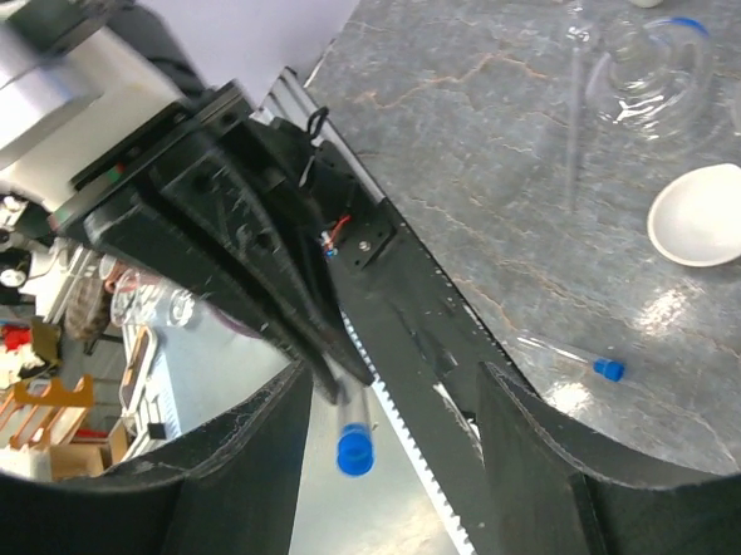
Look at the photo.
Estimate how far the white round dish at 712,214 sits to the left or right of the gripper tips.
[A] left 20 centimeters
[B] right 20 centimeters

B

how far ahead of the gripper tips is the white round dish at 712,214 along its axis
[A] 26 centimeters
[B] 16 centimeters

B

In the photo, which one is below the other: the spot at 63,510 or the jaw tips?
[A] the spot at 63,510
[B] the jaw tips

A

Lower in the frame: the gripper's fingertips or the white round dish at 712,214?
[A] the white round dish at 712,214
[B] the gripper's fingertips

B

